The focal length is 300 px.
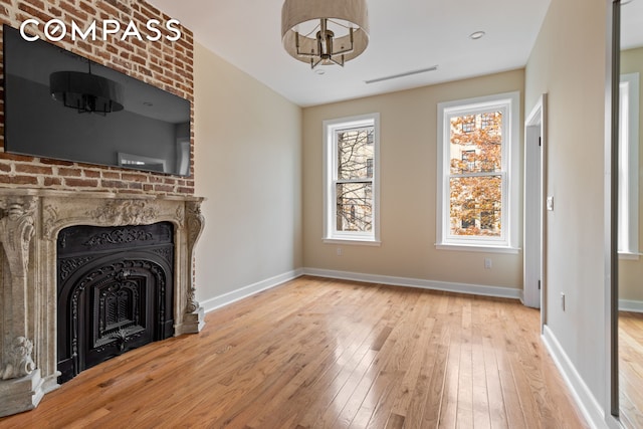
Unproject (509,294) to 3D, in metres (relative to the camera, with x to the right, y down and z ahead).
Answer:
(2.39, 1.02, 3.86)

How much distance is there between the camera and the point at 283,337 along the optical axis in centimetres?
270

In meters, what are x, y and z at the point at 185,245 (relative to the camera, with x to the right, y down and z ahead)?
(-1.30, 0.30, 2.89)

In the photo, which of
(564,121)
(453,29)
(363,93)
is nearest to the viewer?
(564,121)

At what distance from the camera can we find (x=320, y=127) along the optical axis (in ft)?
16.7

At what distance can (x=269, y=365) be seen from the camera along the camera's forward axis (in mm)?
2209

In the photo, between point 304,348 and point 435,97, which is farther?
point 435,97

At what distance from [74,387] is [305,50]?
8.31ft

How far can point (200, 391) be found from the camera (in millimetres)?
1896

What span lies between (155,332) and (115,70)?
216cm

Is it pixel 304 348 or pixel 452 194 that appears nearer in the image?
pixel 304 348

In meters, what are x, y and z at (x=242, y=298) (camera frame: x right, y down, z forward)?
(-0.99, 1.06, 3.82)

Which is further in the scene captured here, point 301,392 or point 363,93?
point 363,93

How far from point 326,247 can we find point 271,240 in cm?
102

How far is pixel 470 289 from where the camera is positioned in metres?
4.06

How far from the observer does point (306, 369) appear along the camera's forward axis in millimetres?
2154

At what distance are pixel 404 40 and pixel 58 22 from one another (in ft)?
9.51

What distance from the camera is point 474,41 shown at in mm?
3164

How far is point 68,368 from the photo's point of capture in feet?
6.62

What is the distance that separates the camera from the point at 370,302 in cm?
368

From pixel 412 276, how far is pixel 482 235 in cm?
111

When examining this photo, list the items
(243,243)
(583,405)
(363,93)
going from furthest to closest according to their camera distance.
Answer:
(363,93) > (243,243) > (583,405)

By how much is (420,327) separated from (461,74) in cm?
318
